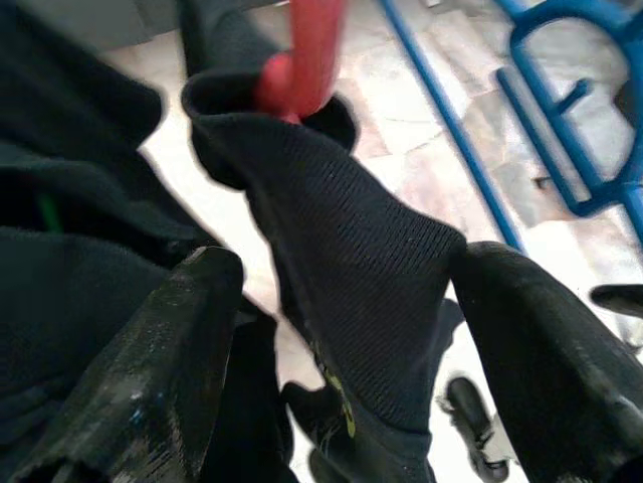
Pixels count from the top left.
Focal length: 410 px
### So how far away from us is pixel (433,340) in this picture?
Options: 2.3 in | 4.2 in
4.2 in

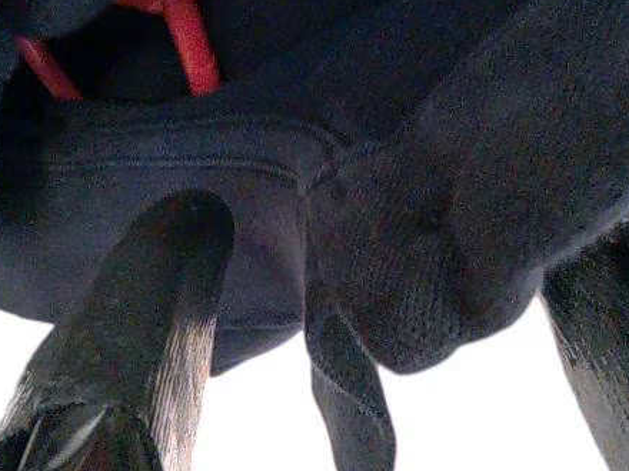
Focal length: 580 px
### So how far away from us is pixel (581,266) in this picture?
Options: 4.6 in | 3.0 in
3.0 in

